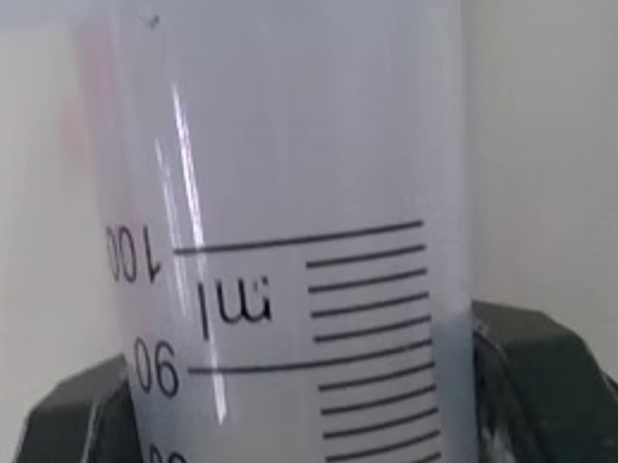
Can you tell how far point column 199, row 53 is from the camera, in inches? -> Approximately 3.0 in.
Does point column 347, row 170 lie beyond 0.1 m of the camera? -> No.
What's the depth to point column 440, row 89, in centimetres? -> Approximately 8.2 cm.
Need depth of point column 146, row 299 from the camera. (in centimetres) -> Approximately 8.2 cm.
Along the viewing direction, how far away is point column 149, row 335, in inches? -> Approximately 3.2 in.
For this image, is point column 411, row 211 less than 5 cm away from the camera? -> No.
